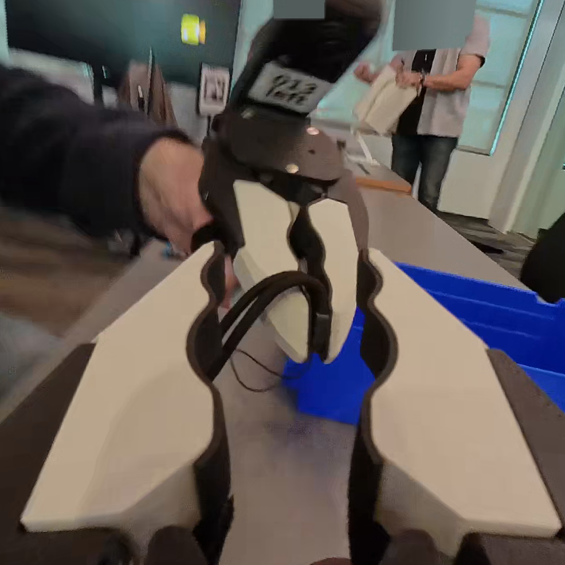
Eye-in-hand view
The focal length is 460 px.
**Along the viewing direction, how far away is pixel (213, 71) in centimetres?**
296.0 cm

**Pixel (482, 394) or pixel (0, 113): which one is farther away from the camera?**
pixel (0, 113)

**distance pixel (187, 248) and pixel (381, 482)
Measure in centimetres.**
26.3 cm

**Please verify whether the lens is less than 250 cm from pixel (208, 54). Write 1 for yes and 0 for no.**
0

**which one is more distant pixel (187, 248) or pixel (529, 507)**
pixel (187, 248)

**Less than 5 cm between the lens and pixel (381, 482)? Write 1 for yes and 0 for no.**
0

